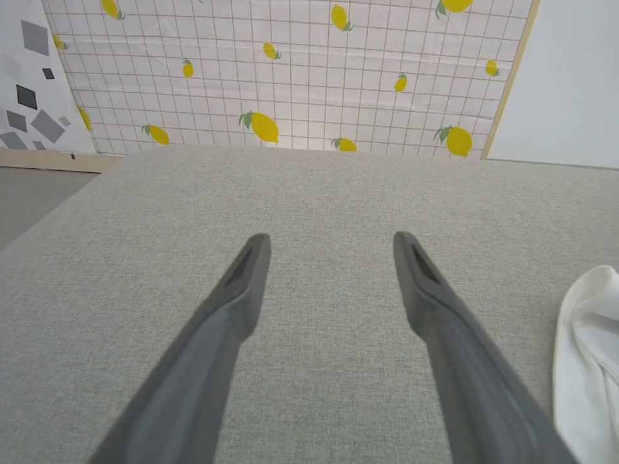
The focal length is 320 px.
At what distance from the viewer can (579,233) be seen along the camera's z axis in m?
0.290

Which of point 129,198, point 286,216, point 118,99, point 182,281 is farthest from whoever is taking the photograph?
point 118,99

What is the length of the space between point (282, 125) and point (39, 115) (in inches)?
30.72

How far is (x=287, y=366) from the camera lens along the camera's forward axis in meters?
0.196

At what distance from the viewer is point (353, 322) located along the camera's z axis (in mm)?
216

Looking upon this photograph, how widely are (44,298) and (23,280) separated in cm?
3.7

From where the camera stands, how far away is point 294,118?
93.0cm

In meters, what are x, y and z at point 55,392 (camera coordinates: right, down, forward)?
(-0.150, 0.095, 0.189)

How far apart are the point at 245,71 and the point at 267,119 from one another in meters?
0.141

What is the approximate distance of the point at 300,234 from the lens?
0.935 ft

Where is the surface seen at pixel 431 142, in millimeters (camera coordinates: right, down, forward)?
(374, -276, 939)

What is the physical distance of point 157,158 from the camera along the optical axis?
17.31 inches

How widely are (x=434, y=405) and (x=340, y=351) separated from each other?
62 mm

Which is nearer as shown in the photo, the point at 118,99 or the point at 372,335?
the point at 372,335

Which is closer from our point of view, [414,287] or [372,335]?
[414,287]

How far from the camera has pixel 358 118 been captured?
2.994 ft

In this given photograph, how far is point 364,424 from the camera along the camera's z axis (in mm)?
173

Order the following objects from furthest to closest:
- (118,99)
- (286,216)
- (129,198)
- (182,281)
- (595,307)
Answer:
(118,99), (129,198), (286,216), (182,281), (595,307)

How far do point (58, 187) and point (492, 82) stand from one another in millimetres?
1392

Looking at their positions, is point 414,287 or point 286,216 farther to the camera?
point 286,216

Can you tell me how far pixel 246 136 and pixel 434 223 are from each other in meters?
0.805

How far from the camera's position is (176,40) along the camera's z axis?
822 millimetres

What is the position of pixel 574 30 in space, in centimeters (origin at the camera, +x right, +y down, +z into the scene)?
(78.2, -59.5, 83.7)
